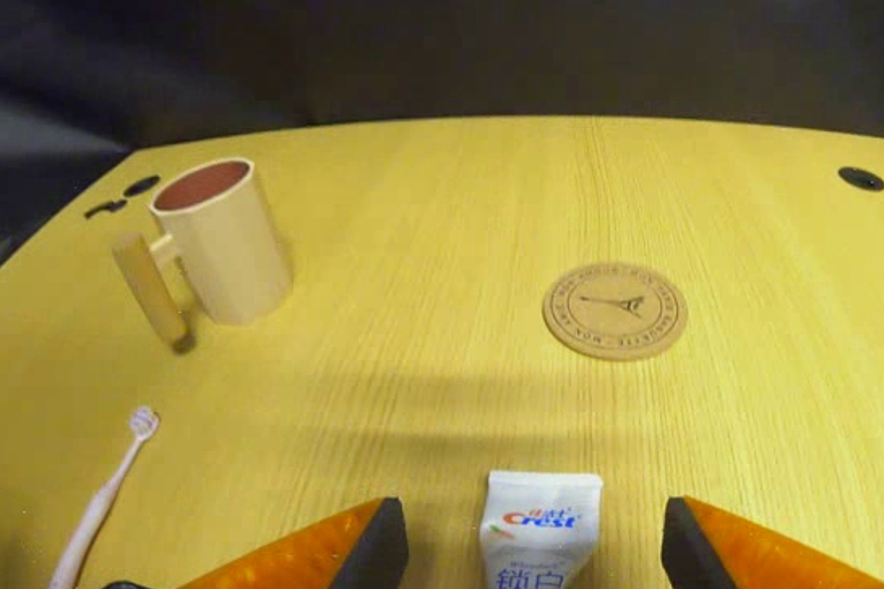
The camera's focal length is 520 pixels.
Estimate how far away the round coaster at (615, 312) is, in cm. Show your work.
Physical span ≈ 9.3 cm
Edges: (542, 311), (685, 311)
Span in pixels = 685 − 542 = 143 px
Depth = focal length × physical span ÷ span in pixels = 520 × 9.3 ÷ 143 = 33.8 cm
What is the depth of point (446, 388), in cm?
28.6
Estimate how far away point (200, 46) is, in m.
0.474
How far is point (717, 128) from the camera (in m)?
0.549
